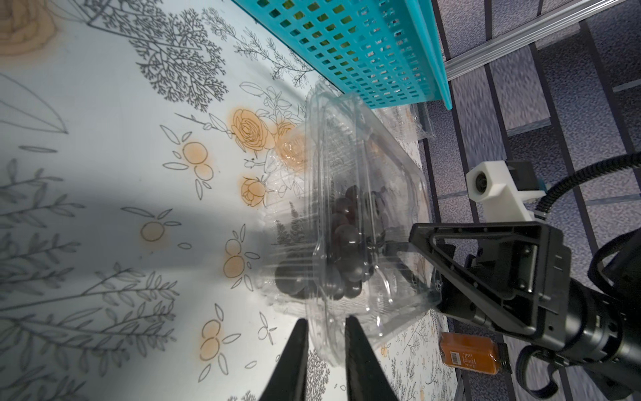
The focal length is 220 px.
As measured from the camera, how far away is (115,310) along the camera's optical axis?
8.5cm

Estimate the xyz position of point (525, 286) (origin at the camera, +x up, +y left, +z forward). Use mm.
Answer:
(-49, -123, 137)

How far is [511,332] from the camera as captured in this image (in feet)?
0.475

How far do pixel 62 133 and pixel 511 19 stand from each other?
78.0 centimetres

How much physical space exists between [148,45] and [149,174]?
0.061m

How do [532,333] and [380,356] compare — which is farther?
[380,356]

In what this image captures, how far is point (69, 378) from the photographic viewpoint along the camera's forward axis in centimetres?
7.4

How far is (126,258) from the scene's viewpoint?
0.296 feet

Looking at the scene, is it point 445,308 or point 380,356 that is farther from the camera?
point 380,356

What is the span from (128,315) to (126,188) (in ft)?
0.155

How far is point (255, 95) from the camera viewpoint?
16.1cm

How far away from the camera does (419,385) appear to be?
316 mm

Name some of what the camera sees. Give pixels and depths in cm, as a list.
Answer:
- brown bottle (468, 353): 40.2 cm

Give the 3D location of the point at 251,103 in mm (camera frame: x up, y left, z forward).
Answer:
(62, 50, 157)

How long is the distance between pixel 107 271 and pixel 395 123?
0.460 m

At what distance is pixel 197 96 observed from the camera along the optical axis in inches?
4.95

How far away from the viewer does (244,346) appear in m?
0.123

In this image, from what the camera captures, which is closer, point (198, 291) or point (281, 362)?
point (281, 362)
